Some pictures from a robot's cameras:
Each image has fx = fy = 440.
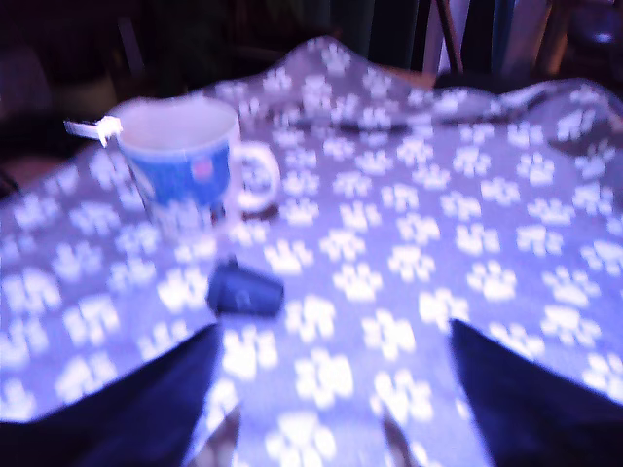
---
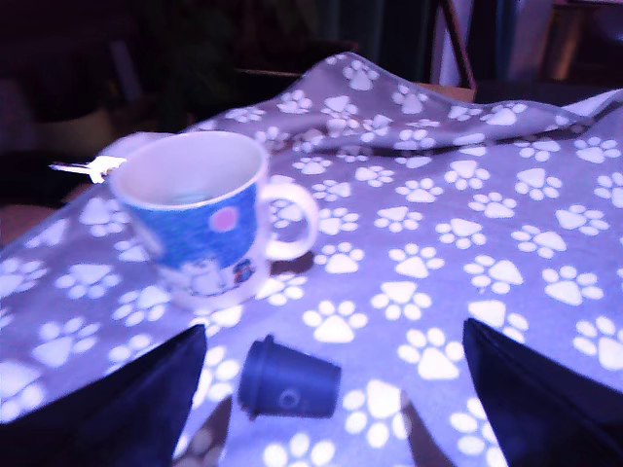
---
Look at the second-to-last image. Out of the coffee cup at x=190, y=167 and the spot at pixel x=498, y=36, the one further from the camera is the spot at pixel x=498, y=36.
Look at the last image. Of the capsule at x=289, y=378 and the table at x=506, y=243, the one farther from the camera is the table.
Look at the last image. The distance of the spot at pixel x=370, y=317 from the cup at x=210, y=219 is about 10 centimetres.
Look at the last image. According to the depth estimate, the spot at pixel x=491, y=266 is 28 centimetres from the camera.
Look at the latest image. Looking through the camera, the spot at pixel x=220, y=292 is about 25 centimetres away.
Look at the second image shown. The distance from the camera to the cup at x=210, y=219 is 22 centimetres.
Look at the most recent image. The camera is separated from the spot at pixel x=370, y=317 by 25 centimetres.
